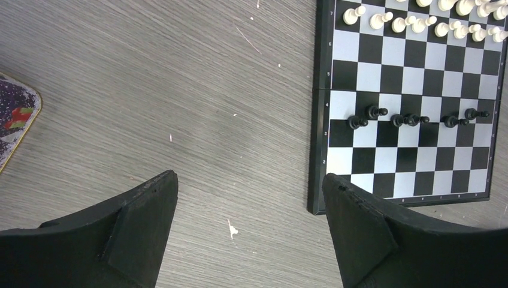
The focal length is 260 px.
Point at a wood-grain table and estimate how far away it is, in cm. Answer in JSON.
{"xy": [150, 90], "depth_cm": 25.1}
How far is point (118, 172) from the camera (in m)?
0.25
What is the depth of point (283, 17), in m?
0.28
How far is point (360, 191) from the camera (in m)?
0.11
